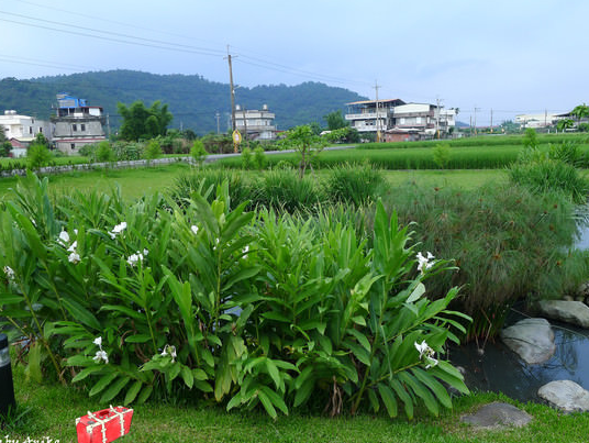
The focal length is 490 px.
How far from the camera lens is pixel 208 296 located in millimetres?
2835

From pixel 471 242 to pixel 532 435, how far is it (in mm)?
2237

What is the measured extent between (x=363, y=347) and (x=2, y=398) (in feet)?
6.48

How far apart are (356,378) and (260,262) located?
2.87 feet

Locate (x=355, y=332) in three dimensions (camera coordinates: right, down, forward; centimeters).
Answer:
(34, 62, 273)

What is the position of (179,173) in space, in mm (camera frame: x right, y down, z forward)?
(-2142, -902, 9084)

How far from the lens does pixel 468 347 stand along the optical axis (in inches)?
190

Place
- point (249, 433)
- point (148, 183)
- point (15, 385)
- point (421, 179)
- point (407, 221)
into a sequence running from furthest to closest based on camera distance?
point (148, 183) > point (421, 179) > point (407, 221) > point (15, 385) > point (249, 433)

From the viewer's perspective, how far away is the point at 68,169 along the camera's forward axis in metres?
23.3

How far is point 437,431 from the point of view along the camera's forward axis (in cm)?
269

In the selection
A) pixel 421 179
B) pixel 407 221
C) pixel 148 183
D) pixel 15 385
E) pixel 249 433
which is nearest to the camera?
pixel 249 433

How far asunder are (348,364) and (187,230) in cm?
125

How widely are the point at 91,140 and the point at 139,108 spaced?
33.4 feet

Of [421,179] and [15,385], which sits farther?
[421,179]

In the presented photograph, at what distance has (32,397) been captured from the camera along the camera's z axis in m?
2.94

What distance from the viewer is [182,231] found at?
2.94 metres

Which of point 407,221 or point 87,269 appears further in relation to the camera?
point 407,221

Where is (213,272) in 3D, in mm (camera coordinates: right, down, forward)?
(-461, 288, 2775)

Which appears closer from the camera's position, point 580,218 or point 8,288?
point 8,288

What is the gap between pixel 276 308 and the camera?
9.45ft

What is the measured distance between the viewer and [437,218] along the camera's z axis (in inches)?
192

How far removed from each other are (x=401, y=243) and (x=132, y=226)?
1.70 metres

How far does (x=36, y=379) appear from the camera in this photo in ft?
10.3
